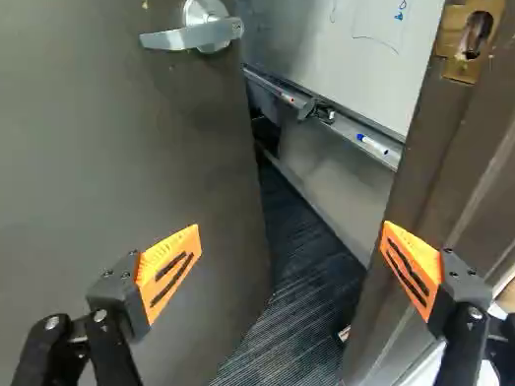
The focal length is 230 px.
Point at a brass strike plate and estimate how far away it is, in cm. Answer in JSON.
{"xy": [474, 32], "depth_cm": 18.0}
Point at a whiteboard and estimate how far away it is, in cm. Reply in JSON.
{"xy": [389, 18], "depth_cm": 55.8}
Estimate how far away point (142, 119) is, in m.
0.349
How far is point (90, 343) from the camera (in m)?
0.094
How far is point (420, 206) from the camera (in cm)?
26.7
